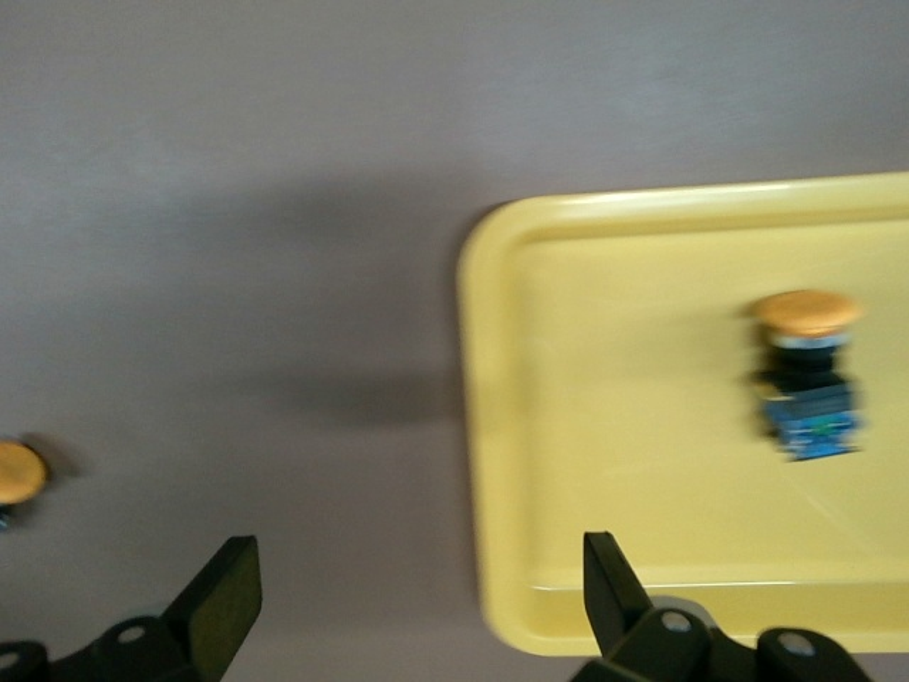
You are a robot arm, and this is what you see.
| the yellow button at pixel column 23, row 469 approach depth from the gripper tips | 15 cm. |
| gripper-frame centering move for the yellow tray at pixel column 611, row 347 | Right: 9 cm, then up: 4 cm. |
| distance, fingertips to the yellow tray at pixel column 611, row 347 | 17 cm. |
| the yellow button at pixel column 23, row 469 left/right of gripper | Left. |
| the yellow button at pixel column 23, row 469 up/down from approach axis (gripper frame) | Down: 3 cm. |
